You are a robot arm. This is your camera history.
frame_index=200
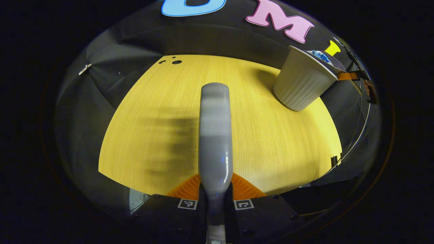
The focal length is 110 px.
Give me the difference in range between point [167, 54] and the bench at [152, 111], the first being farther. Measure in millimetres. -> 246 mm
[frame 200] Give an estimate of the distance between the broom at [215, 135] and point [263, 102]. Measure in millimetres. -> 311 mm
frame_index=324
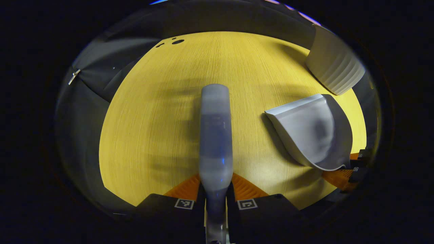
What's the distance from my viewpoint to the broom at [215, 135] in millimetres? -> 115 mm
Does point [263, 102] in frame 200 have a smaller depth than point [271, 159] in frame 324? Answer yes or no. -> no
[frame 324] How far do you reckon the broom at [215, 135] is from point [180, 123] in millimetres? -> 91 mm
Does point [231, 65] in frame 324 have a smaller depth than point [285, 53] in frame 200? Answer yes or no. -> yes
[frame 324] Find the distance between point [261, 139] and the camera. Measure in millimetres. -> 165 mm
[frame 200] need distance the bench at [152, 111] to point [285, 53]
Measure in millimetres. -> 774 mm
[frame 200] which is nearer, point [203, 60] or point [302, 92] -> point [302, 92]
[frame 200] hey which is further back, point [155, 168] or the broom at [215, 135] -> point [155, 168]
